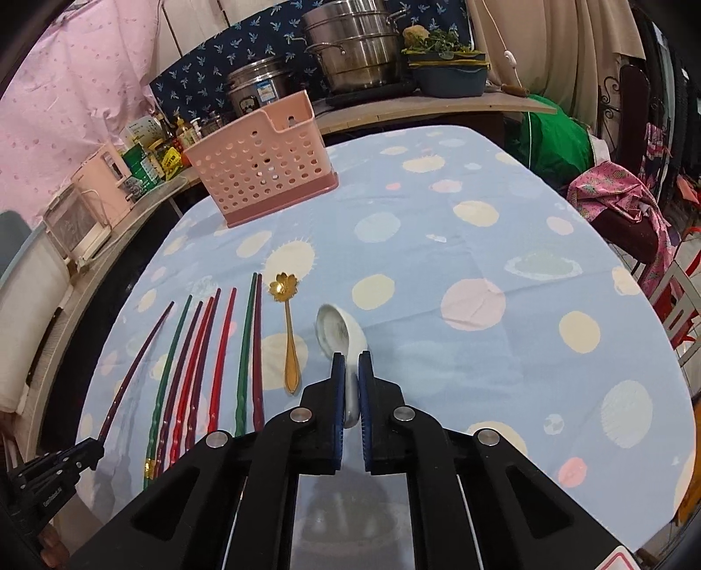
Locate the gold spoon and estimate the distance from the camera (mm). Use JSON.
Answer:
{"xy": [287, 324], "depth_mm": 222}

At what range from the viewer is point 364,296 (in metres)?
0.217

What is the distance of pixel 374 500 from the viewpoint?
0.119 meters

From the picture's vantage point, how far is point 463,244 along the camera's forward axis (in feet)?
0.727

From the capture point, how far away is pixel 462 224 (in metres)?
0.240

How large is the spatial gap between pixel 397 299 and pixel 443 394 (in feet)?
0.271

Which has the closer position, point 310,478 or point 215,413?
point 310,478

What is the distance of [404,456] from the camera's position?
0.201ft

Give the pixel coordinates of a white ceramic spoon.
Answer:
(339, 329)

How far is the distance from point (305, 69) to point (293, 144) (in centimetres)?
93.5

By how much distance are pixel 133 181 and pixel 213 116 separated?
47.7cm

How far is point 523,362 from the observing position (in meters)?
0.143

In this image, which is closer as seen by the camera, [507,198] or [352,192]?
[507,198]

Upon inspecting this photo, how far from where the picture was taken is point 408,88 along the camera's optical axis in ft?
2.041

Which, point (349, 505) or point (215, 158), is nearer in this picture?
point (349, 505)

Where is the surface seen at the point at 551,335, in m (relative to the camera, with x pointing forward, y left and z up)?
(0.146, -0.135, -0.028)

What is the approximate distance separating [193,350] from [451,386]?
23.0 cm

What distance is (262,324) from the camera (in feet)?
0.755

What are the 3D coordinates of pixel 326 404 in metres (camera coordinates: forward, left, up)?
(0.080, 0.008, -0.034)
